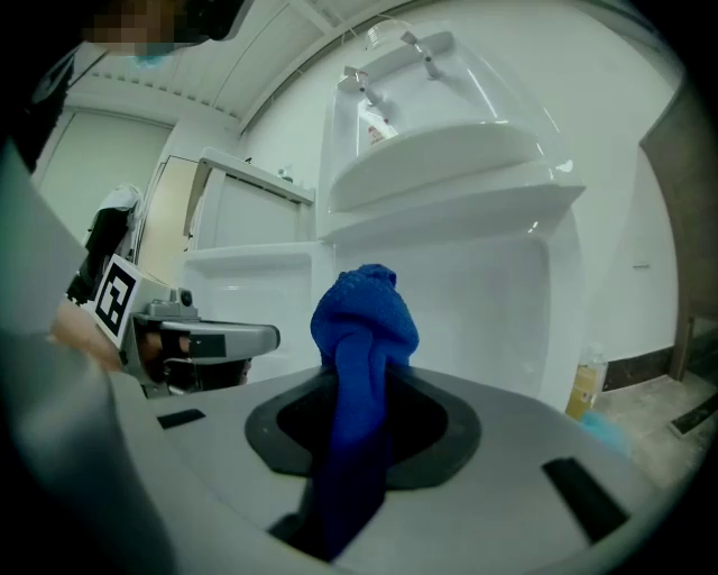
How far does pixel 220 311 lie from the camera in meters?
0.258

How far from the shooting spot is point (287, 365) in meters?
0.261

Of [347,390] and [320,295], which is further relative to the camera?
[320,295]

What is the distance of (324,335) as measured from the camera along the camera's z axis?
0.104 m

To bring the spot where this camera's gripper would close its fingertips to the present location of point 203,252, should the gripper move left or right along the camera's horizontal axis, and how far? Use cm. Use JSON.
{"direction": "left", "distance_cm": 25.6}

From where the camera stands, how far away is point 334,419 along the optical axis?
0.084 metres

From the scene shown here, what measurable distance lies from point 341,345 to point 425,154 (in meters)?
0.160

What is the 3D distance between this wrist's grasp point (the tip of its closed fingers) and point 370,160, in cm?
17.3

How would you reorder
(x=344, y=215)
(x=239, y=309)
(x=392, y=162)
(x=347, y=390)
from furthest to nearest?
(x=239, y=309), (x=344, y=215), (x=392, y=162), (x=347, y=390)

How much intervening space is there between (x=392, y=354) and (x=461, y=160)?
157 millimetres

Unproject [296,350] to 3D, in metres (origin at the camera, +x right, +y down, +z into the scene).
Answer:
(-0.105, 0.108, 0.259)

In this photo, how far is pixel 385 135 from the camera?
0.655ft

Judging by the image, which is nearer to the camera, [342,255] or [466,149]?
[466,149]

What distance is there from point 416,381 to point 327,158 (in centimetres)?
30.1

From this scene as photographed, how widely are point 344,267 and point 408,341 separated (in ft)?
0.540

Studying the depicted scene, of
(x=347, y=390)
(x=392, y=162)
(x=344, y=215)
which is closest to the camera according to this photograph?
(x=347, y=390)

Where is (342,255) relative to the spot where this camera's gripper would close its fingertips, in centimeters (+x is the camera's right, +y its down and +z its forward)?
(-1.9, -9.6, 13.6)

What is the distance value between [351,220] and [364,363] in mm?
151

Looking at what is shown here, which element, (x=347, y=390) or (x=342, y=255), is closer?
(x=347, y=390)

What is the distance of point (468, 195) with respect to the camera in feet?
0.385

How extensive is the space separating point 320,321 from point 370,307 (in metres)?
0.034

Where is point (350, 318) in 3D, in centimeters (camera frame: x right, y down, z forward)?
(-0.6, 2.0, 10.2)

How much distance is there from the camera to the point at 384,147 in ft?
0.408

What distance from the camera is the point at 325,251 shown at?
237mm

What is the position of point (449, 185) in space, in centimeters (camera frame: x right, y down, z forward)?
(7.6, -8.5, 12.3)

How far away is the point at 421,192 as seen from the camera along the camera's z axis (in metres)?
0.138
